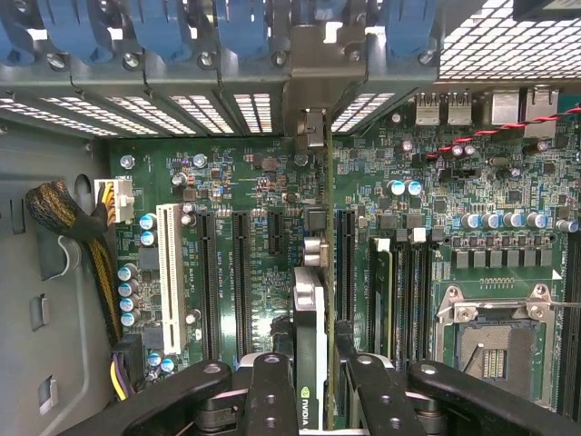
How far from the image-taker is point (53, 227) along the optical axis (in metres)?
0.142

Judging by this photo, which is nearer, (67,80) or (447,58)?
(67,80)

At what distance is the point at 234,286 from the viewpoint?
0.214m

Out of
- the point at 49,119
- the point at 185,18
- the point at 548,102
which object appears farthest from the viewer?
the point at 548,102

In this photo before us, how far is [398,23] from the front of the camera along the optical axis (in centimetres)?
8.6

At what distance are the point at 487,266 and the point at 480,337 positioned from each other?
0.149ft

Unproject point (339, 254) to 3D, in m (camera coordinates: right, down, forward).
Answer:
(0.030, 0.019, 0.211)

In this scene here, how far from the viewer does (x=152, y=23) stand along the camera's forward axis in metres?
0.083

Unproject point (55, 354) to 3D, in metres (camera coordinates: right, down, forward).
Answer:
(-0.109, 0.062, 0.165)

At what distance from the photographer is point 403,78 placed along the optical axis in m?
0.101

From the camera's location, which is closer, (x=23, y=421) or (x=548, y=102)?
(x=23, y=421)

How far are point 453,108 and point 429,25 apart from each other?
122mm

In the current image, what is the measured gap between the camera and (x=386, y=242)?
195 millimetres

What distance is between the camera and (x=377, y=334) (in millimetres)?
216

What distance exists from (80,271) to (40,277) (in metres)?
0.031

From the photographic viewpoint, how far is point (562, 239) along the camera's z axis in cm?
21.8

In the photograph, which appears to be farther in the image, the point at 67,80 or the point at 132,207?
the point at 132,207

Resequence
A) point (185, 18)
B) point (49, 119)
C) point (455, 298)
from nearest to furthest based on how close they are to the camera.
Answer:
point (185, 18)
point (49, 119)
point (455, 298)

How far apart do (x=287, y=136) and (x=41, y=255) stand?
135 millimetres

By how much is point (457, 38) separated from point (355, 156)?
9.2cm

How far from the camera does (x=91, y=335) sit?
19.4 centimetres

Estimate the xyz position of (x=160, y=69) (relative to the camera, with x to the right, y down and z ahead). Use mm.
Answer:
(-35, -42, 97)

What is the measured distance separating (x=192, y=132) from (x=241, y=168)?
35mm
